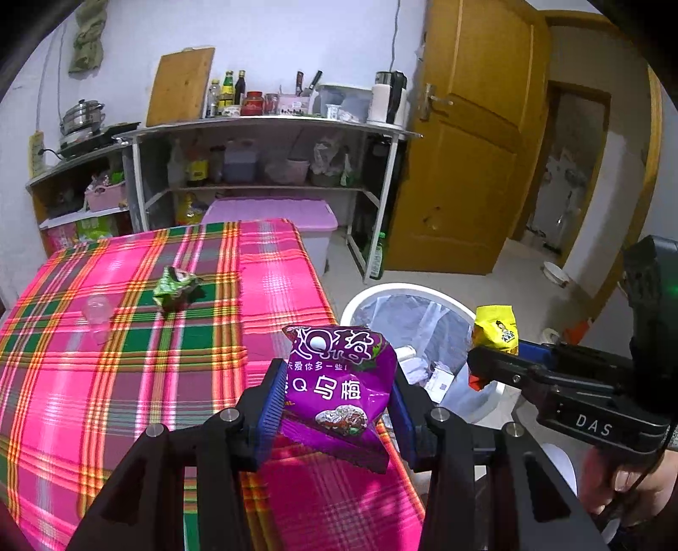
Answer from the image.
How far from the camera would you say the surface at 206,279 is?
31.8cm
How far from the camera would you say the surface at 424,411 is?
7.9cm
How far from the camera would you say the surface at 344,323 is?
32.1cm
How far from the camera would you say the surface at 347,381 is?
10.0cm
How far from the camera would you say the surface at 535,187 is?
199.8cm
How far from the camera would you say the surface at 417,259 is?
134.2cm
